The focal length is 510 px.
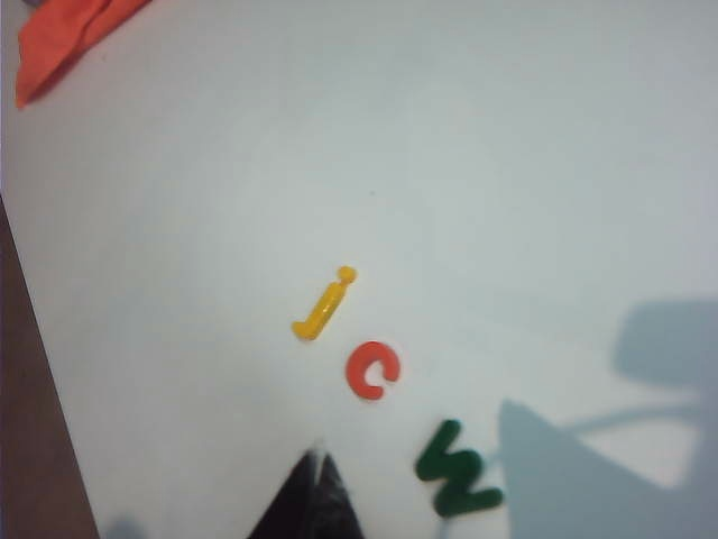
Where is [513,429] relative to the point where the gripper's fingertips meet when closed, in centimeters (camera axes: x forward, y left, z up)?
(8.7, -6.2, -2.1)

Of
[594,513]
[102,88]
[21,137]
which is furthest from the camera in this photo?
[21,137]

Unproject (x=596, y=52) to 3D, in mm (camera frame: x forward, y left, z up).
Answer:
(212, -95, 89)

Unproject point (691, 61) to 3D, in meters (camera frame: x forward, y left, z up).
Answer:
(0.191, -0.122, 0.077)

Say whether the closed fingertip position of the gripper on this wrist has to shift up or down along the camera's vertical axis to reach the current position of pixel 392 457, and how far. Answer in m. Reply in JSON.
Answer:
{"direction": "down", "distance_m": 0.038}

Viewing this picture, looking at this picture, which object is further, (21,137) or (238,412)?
(21,137)

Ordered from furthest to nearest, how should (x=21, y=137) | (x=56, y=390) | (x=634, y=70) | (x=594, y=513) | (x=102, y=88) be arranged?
(x=21, y=137) > (x=102, y=88) > (x=56, y=390) > (x=634, y=70) > (x=594, y=513)

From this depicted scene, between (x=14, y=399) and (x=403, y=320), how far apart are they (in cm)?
31.0

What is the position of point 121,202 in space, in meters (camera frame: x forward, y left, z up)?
(0.368, 0.175, 0.047)

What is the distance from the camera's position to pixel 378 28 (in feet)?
0.932

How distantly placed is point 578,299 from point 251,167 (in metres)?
0.200

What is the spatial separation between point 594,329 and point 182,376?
0.690ft

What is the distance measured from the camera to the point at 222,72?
35.1 cm

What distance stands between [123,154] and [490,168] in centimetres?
29.2

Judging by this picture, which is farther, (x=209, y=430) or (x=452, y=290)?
(x=209, y=430)

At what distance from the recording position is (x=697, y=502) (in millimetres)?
150

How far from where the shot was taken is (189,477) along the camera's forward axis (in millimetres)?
256

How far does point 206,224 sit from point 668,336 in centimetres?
24.6

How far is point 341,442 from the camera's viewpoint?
21.7cm

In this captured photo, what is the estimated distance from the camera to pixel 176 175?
34.2cm

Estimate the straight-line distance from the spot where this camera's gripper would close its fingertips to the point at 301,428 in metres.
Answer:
0.140

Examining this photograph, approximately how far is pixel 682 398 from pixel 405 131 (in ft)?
0.531

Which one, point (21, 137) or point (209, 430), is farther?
point (21, 137)

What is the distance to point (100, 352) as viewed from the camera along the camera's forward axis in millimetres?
327

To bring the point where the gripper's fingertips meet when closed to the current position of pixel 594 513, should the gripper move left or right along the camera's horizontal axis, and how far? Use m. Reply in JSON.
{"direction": "right", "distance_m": 0.082}

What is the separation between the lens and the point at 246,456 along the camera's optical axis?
24.1cm

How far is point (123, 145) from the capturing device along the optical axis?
0.390 metres
